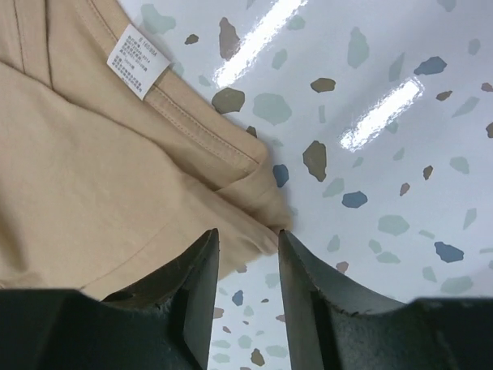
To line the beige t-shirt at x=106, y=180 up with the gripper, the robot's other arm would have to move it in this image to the right.
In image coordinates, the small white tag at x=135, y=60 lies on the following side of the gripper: left.
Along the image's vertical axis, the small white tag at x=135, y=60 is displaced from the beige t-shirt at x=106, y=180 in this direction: up.
